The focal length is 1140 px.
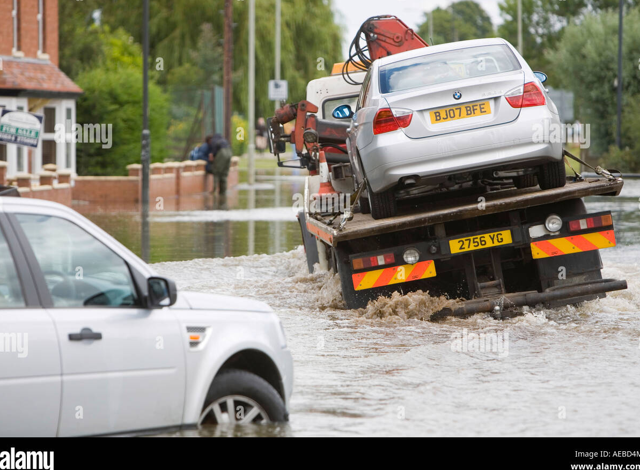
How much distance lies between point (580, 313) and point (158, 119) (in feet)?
82.7

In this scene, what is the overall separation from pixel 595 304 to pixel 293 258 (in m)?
5.95

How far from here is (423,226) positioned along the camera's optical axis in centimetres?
985

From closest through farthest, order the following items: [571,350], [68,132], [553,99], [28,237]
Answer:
1. [28,237]
2. [571,350]
3. [68,132]
4. [553,99]

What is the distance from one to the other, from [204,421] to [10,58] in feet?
81.7

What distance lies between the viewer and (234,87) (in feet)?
155

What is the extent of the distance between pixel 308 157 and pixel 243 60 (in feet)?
109

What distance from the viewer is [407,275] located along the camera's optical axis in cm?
977

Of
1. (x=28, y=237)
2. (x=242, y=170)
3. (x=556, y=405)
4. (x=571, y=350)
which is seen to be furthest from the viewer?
(x=242, y=170)

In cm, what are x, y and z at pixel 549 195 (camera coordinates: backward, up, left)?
(-960, 33, -193)

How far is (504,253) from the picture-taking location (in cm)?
1027

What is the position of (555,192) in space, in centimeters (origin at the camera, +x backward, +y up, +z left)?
(-965, 36, -199)

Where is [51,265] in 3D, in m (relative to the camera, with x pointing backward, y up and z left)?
(-5.21, -0.14, 1.23)

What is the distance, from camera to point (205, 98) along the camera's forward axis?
37.8 meters

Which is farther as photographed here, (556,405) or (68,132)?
(68,132)

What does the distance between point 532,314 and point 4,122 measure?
552 inches

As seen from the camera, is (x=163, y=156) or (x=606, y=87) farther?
(x=606, y=87)

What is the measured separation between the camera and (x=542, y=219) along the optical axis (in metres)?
9.83

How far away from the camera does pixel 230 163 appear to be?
37.2 metres

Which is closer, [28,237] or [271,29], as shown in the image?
[28,237]

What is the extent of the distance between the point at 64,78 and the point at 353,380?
2450 centimetres

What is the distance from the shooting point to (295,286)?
12.7 m
